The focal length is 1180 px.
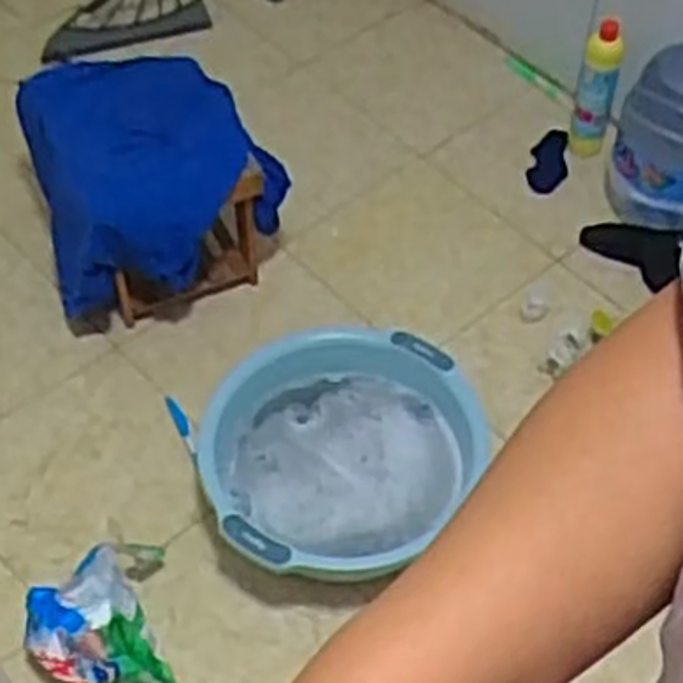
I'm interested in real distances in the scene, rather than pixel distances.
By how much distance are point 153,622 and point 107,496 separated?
20.9 centimetres

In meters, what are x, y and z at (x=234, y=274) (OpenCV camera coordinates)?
(-0.171, -0.106, 1.927)

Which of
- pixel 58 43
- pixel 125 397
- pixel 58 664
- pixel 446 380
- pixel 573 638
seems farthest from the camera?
pixel 58 43

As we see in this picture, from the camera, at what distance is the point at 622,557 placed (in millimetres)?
368

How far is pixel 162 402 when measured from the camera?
5.869ft

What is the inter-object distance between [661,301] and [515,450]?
74 mm

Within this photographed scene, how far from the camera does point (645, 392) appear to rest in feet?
1.256

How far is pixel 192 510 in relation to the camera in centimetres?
166.6

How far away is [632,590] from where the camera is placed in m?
0.371

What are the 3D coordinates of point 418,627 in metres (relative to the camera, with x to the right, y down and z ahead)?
(0.023, 0.087, 0.354)

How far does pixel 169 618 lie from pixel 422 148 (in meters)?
0.953

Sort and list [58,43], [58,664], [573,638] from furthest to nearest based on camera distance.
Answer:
[58,43] > [58,664] > [573,638]

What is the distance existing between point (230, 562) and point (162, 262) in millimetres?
449

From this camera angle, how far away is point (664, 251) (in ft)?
6.146

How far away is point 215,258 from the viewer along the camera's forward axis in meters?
1.880

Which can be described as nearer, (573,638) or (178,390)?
(573,638)

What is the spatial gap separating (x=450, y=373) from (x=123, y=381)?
532 millimetres

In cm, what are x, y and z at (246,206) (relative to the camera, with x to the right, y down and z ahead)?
(-13.8, -19.7, 176.2)

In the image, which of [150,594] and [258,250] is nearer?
[150,594]

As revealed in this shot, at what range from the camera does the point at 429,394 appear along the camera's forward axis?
1634mm

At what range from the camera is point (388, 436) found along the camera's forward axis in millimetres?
1627

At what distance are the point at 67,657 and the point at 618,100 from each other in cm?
115.6

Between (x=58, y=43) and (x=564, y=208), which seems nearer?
(x=564, y=208)
